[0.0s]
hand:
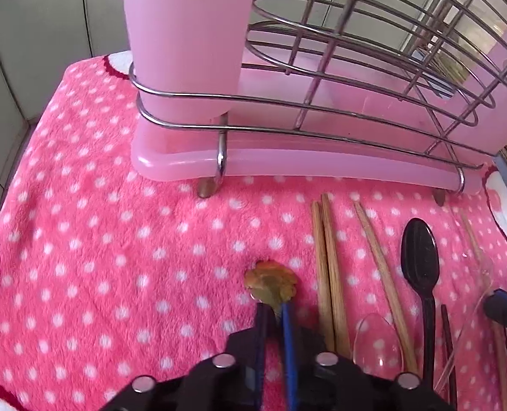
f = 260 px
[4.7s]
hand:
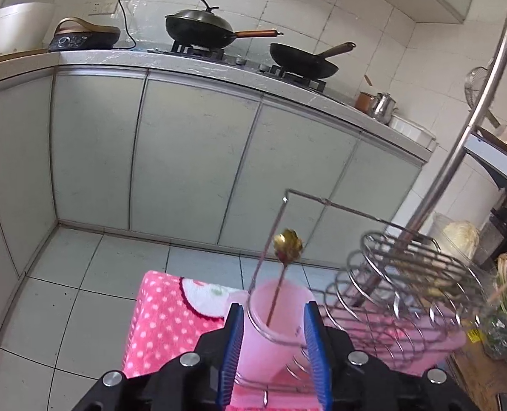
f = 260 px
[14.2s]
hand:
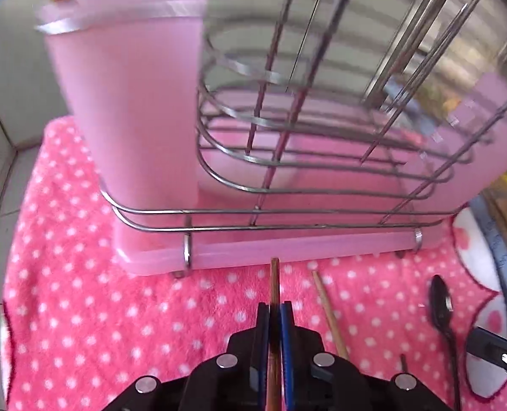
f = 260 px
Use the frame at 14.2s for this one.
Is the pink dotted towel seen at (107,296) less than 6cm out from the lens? No.
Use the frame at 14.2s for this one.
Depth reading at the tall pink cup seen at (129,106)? The tall pink cup seen at (129,106) sits 7.6cm from the camera.
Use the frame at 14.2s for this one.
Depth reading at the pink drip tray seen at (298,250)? The distance from the camera to the pink drip tray seen at (298,250) is 16.2cm.
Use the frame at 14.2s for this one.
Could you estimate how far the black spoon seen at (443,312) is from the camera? The camera depth at the black spoon seen at (443,312) is 17.2cm.
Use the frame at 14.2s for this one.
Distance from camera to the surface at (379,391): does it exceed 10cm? No.
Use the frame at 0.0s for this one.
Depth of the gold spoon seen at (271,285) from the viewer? The gold spoon seen at (271,285) has a depth from the camera of 12.0cm.
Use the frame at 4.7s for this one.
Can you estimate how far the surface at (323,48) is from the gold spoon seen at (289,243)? The gold spoon seen at (289,243) and the surface at (323,48) are 139.9cm apart.
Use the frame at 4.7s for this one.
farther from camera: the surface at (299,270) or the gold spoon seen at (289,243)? Of the surface at (299,270) and the gold spoon seen at (289,243), the more remote from the camera is the surface at (299,270).
